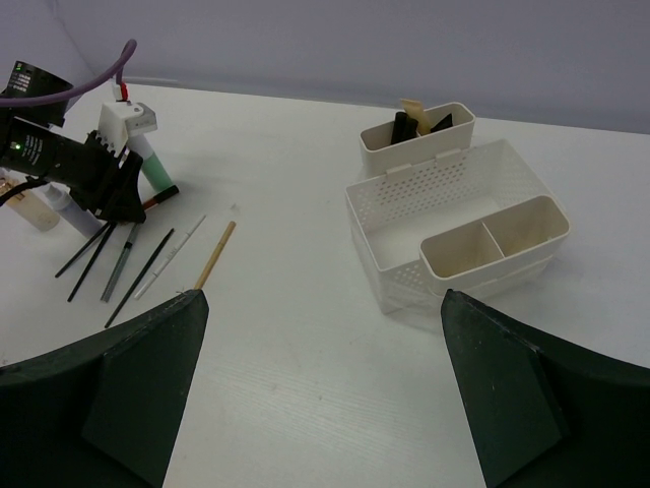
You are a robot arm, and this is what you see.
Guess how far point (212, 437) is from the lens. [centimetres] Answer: about 41.9 centimetres
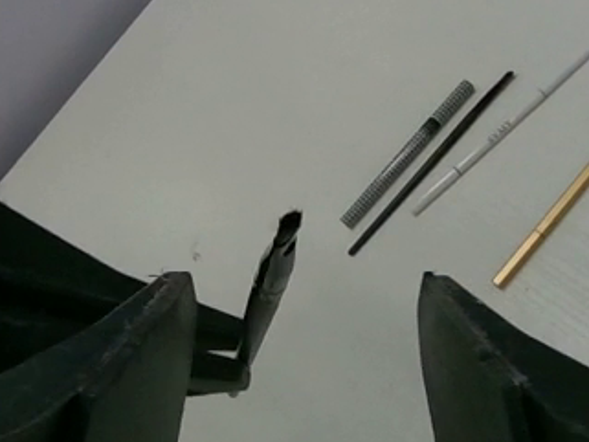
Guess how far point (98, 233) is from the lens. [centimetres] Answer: about 63.1 centimetres
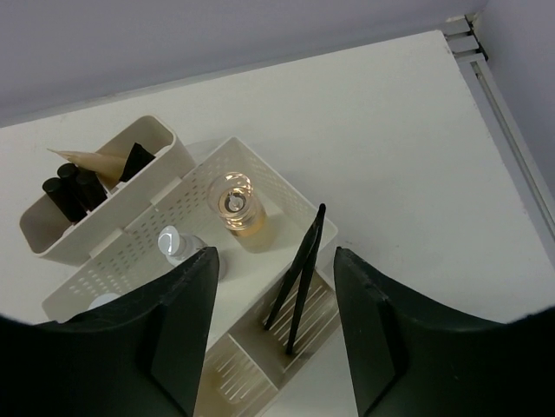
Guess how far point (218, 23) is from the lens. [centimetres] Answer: about 38.8 centimetres
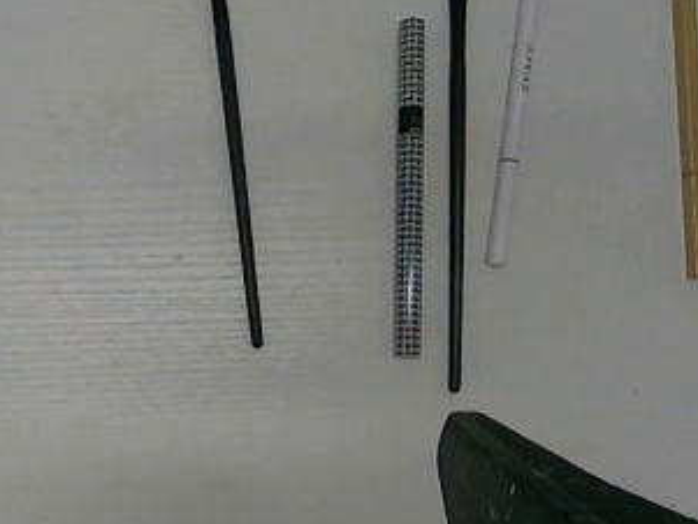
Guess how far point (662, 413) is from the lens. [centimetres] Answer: about 35.8 centimetres
